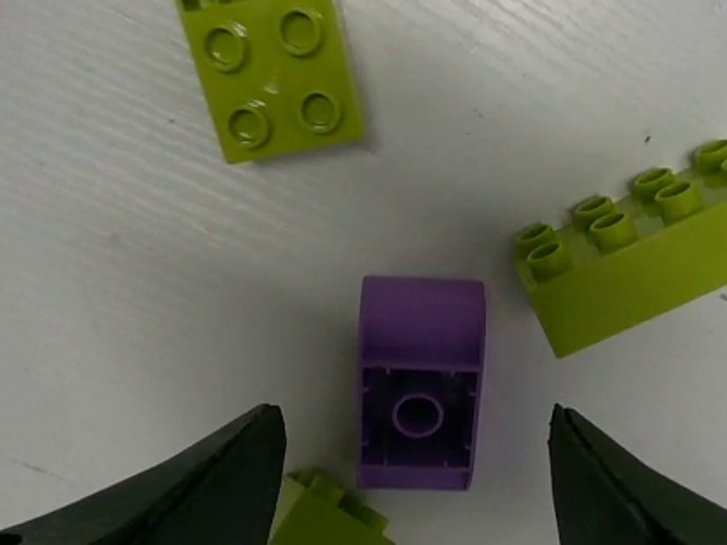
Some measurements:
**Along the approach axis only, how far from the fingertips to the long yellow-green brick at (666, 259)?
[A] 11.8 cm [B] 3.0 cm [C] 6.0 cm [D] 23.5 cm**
[B]

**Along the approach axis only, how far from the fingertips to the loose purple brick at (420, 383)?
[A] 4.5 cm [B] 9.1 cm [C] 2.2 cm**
[C]

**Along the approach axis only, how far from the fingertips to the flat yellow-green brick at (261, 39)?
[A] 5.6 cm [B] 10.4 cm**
[A]

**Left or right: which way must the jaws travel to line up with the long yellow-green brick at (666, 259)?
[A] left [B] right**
[B]

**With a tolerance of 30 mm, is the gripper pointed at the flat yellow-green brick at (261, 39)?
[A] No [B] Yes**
[A]

